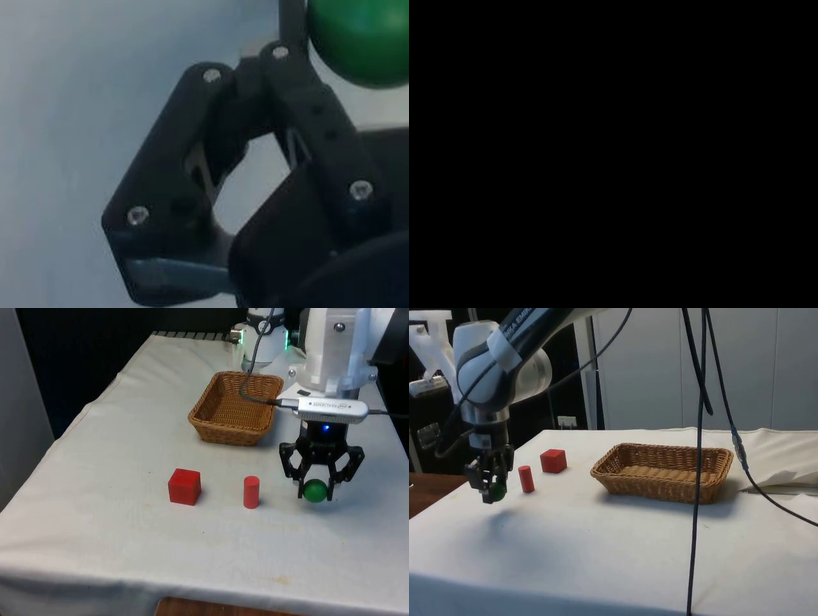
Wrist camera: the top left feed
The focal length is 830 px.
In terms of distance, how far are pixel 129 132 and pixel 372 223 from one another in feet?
0.706

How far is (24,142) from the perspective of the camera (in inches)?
13.65

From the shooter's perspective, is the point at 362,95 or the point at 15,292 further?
the point at 15,292

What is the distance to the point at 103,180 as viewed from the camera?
355mm

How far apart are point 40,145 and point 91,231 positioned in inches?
1.92

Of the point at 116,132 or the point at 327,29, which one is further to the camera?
the point at 116,132

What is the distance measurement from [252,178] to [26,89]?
0.097m

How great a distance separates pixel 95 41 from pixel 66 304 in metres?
0.144

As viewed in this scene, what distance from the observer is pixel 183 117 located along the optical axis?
0.584 feet

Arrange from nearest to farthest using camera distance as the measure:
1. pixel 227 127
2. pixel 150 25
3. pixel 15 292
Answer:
1. pixel 227 127
2. pixel 150 25
3. pixel 15 292

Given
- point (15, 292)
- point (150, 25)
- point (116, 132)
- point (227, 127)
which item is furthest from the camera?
point (15, 292)

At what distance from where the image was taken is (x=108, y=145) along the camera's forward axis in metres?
0.344

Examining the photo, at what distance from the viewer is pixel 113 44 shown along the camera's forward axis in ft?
1.033

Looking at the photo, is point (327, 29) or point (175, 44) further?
point (175, 44)

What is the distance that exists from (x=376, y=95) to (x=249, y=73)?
5.42 inches

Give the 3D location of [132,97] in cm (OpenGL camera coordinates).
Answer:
(-2.8, 2.2, -32.8)

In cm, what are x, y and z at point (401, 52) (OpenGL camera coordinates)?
(4.7, 2.4, -19.5)

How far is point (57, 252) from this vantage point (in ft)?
1.254

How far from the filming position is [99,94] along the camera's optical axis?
1.078ft

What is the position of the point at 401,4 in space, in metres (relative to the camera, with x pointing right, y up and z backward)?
(0.046, 0.035, -0.192)

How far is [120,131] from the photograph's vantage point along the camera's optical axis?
0.339 metres

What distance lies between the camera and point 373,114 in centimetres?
32.1

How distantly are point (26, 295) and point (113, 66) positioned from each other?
0.136 meters
